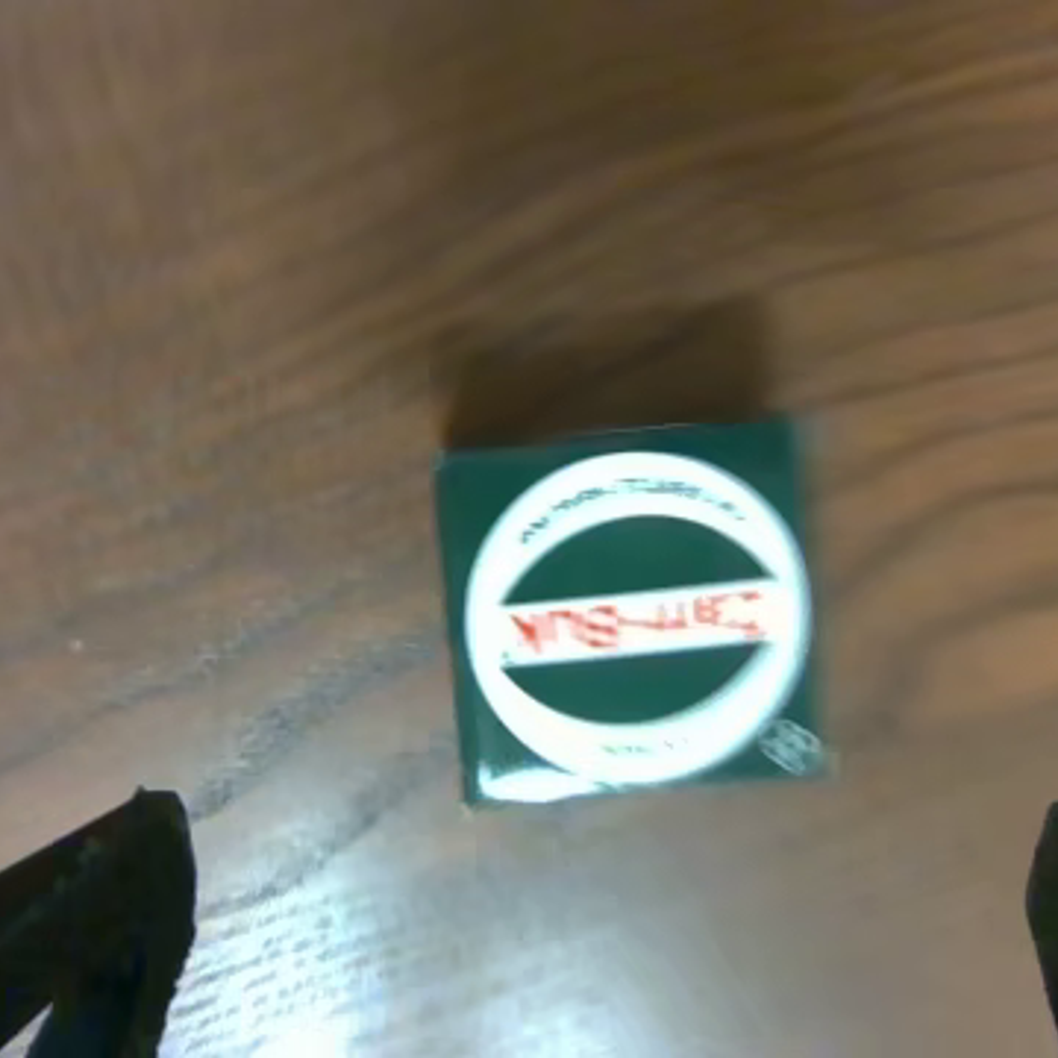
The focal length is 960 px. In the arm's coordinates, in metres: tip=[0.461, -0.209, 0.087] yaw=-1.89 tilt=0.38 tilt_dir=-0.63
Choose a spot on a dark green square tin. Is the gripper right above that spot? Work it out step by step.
Dark green square tin: pixel (633, 627)
Where the gripper would land: (563, 710)
Error right in the image ≈ 0.011 m
Error up in the image ≈ 0.013 m
Image right, in the arm's axes = (cos(yaw), sin(yaw)) = (cos(-1.89), sin(-1.89)) = (-0.314, -0.949)
Image up, in the arm's axes = (-sin(yaw), cos(yaw)) = (0.949, -0.314)
Move = error right × image right + error up × image up = 0.011 × (-0.314, -0.949) + 0.013 × (0.949, -0.314) = (0.009, -0.015) m
Goal = tip + move = (0.461, -0.209) + (0.009, -0.015) = (0.470, -0.224) m
Distance to move = √(0.009² + (-0.015)²) = 0.017 m
Lined up (within 0.02 m)? 0.017 < 0.02, so yes
